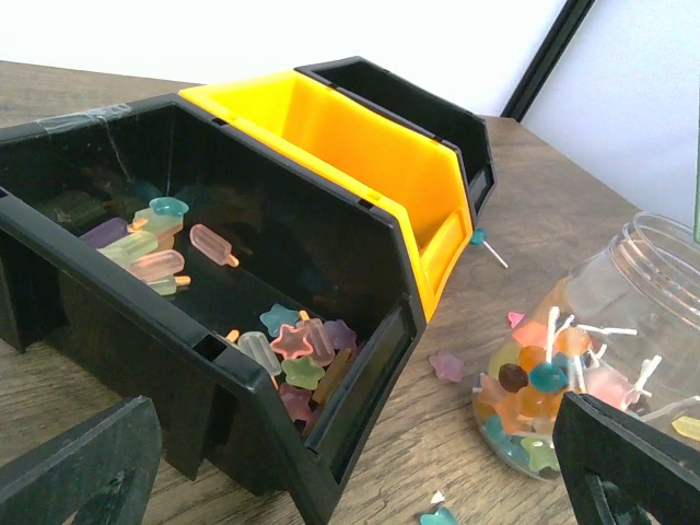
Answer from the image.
Q: Tell me whether the black bin seen at <304, 232> is left or right of the end effector.
[1] left
[2] right
A: [1] left
Q: Along the tool's pointing axis, how far past the tip is the black bin seen at <304, 232>?
[1] 28.9 cm
[2] 59.3 cm
[3] 14.1 cm
[4] 6.9 cm
A: [3] 14.1 cm
